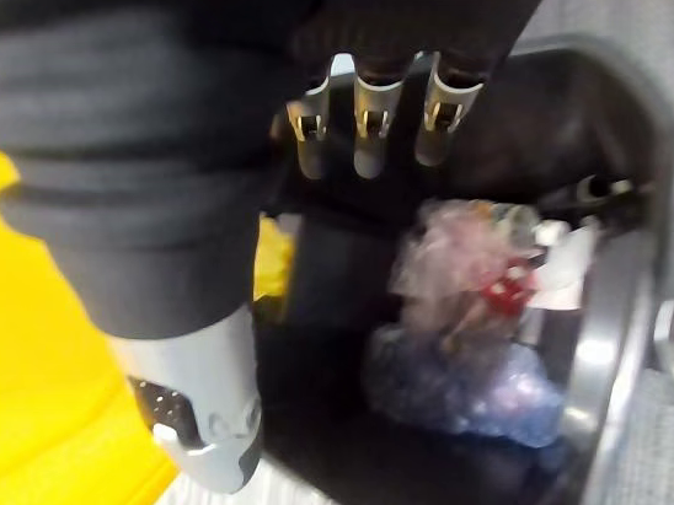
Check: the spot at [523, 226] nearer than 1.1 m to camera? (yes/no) yes
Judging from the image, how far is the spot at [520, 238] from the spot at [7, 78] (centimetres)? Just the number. 48.3
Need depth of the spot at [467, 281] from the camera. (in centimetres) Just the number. 47.2
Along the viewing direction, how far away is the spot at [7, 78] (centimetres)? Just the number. 4.2
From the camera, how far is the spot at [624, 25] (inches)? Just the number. 22.8
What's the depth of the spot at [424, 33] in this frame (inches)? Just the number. 3.2
